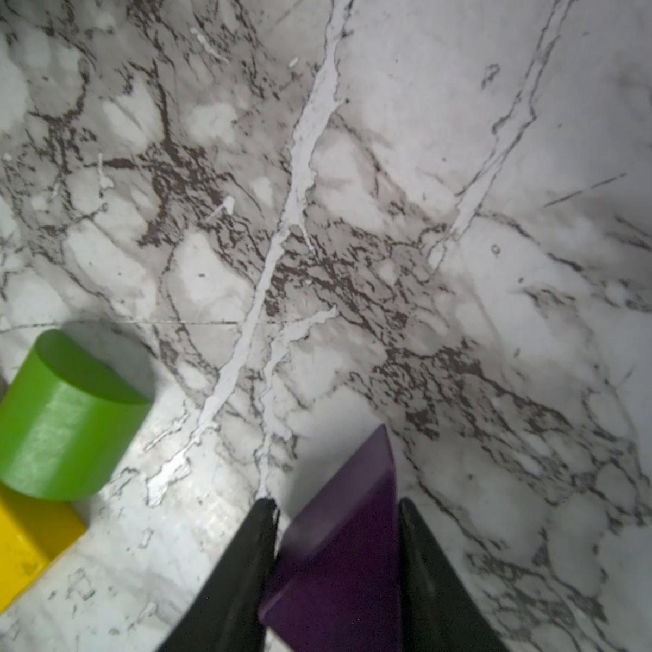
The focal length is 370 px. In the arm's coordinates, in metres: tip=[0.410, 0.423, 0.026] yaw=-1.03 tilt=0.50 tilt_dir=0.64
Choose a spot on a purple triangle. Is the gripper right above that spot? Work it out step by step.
Purple triangle: pixel (350, 552)
Spot straight below the gripper: (338, 526)
Gap right in the picture ~ 0.003 m
Gap up in the picture ~ 0.005 m, ignoring height (the point only appears below the landing spot because of the viewpoint)
Picture right, in the arm's axes = (cos(yaw), sin(yaw)) = (cos(-1.03), sin(-1.03)) = (0.515, -0.857)
Picture up, in the arm's axes = (-sin(yaw), cos(yaw)) = (0.857, 0.515)
Move = gap right * picture right + gap up * picture up = 0.003 * (0.515, -0.857) + 0.005 * (0.857, 0.515) = (0.006, 0.000) m
Goal = tip + move = (0.410, 0.423) + (0.006, 0.000) = (0.416, 0.423) m
Length of the move = sqrt(0.006**2 + 0.000**2) = 0.006 m
Lined up (within 0.02 m)? 0.006 < 0.02, so yes
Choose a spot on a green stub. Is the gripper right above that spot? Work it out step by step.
Green stub: pixel (62, 418)
Spot straight below the gripper: (338, 526)
Gap right in the picture ~ -0.070 m
Gap up in the picture ~ 0.026 m
Picture right, in the arm's axes = (cos(yaw), sin(yaw)) = (cos(-1.03), sin(-1.03)) = (0.515, -0.857)
Picture up, in the arm's axes = (-sin(yaw), cos(yaw)) = (0.857, 0.515)
Move = gap right * picture right + gap up * picture up = -0.070 * (0.515, -0.857) + 0.026 * (0.857, 0.515) = (-0.014, 0.073) m
Goal = tip + move = (0.410, 0.423) + (-0.014, 0.073) = (0.396, 0.496) m
Length of the move = sqrt((-0.014)**2 + 0.073**2) = 0.074 m
Lined up (within 0.02 m)? 0.074 >= 0.02, so no
